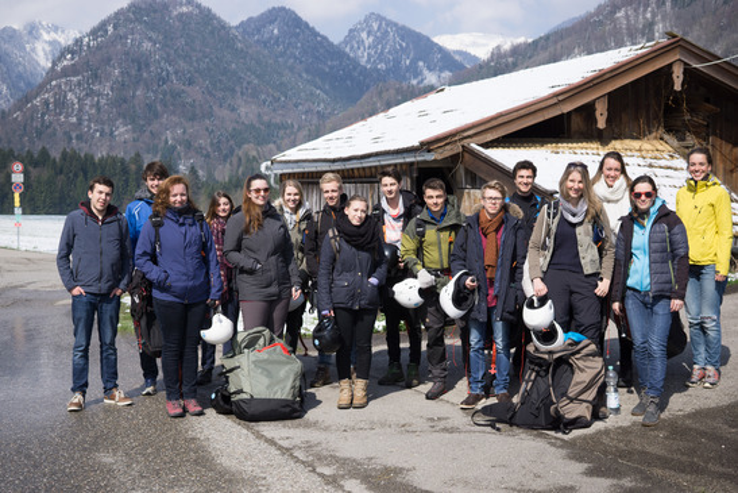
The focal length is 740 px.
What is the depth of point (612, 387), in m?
6.016
